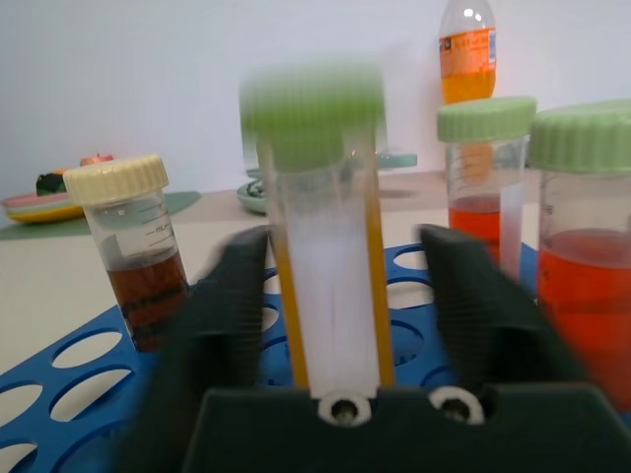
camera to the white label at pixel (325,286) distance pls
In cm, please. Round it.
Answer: 11 centimeters.
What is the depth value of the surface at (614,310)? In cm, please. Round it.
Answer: 10 centimeters.
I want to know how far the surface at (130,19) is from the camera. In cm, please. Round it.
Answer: 62 centimeters.
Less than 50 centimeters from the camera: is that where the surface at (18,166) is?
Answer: No.
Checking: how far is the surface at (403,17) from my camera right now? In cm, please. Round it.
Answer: 53 centimeters.
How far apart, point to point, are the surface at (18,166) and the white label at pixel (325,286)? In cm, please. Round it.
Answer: 92 centimeters.
